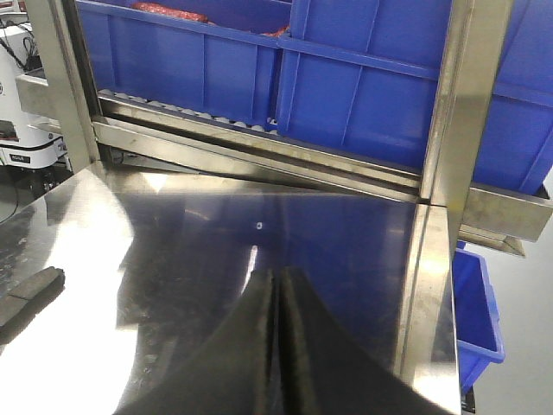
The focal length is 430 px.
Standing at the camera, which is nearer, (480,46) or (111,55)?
(480,46)

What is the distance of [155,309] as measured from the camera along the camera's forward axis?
0.466m

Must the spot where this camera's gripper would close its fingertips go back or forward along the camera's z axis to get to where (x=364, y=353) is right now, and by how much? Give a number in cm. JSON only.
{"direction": "back", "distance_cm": 4.4}

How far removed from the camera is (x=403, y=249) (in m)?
0.554

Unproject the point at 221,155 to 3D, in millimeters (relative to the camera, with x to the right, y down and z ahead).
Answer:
(-93, -64, 717)

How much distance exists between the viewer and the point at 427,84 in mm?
648

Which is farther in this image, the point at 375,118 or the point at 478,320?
the point at 478,320

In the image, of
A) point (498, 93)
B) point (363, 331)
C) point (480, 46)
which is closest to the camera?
point (363, 331)

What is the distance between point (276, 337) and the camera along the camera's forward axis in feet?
0.375

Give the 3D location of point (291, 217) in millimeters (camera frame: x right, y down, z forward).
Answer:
(21, 35, 620)

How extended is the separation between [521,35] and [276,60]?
37.0 cm

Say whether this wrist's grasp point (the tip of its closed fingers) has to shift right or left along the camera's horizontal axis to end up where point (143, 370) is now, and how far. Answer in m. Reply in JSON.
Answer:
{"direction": "left", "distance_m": 0.124}

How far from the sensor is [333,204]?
650mm

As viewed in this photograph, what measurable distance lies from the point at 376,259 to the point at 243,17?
71.9 cm

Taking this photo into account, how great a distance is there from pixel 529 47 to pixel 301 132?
0.357m

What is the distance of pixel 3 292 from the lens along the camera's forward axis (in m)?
0.490

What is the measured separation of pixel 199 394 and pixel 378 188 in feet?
2.133

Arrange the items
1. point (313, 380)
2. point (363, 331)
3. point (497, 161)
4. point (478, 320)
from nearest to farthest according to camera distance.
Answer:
point (313, 380) → point (363, 331) → point (497, 161) → point (478, 320)

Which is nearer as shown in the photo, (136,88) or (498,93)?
(498,93)

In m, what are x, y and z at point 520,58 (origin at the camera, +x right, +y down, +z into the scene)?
(0.335, -0.186, 0.595)

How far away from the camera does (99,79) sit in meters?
0.870

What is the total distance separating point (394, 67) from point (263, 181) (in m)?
0.272

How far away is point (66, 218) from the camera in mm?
617

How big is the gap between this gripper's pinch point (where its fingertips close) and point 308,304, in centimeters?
2.7

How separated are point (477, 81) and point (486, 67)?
0.019 meters

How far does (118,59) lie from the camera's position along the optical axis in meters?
0.838

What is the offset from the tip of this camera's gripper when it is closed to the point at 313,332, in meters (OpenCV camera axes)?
(0.007, -0.003, -0.037)
